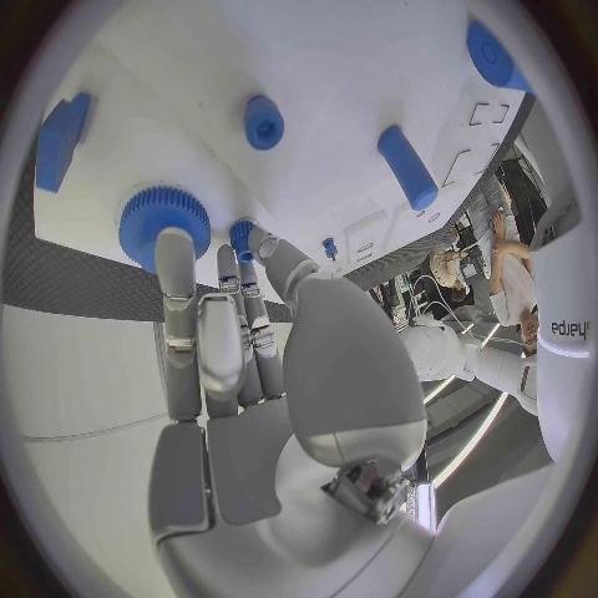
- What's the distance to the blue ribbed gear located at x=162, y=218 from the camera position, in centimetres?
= 7.1
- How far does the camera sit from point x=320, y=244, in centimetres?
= 19.6
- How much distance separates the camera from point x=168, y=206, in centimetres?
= 6.9
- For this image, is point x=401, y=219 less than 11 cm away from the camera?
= No.
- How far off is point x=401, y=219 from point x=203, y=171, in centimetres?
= 21.9
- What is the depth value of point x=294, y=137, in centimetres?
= 6.7
